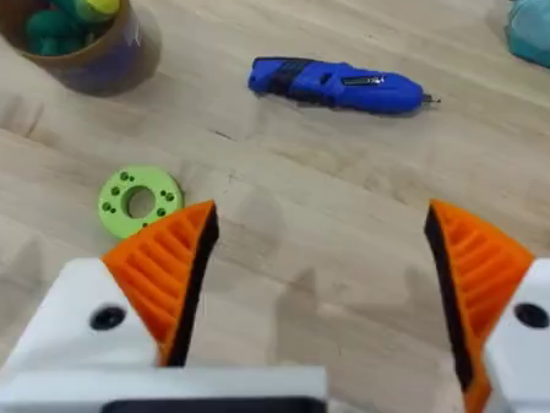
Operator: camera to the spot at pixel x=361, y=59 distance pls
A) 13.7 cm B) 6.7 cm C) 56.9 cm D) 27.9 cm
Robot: C
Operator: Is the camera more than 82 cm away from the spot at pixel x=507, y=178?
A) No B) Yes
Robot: A
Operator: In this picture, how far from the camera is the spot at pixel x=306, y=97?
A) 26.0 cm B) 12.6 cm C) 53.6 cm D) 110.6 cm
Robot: C
